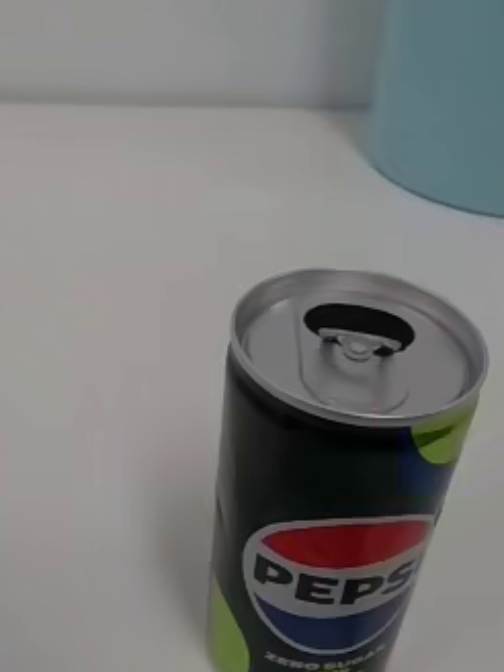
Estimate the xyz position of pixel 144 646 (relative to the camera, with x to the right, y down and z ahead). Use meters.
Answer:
(-0.028, 0.081, 0.204)

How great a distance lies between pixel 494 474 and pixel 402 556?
0.120 m

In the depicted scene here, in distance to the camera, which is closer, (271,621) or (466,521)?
(271,621)

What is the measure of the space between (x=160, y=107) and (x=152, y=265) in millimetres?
211

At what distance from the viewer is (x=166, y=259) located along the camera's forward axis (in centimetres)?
39.2

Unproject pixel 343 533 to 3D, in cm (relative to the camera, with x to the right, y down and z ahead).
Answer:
(1.8, 3.9, 15.4)

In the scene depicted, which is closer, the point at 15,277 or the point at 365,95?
the point at 15,277

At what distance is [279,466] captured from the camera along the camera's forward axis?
151 mm

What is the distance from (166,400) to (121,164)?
0.740 ft

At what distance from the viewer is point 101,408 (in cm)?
28.7

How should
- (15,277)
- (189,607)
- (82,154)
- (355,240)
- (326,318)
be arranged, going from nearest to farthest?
(326,318)
(189,607)
(15,277)
(355,240)
(82,154)

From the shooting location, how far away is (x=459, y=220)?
1.519ft

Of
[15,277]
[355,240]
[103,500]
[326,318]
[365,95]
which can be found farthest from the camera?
[365,95]

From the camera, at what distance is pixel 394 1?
467 mm

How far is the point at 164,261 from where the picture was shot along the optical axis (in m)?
0.390

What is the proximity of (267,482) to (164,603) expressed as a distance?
81mm

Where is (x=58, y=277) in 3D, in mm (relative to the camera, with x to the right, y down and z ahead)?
(-86, -25, 370)

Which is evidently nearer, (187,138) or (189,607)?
(189,607)

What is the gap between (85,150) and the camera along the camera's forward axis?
0.493 metres

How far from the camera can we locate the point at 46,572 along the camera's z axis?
0.222 metres

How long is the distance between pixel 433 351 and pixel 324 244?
264mm

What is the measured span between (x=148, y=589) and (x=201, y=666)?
0.030 metres

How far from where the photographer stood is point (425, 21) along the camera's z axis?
0.443 metres
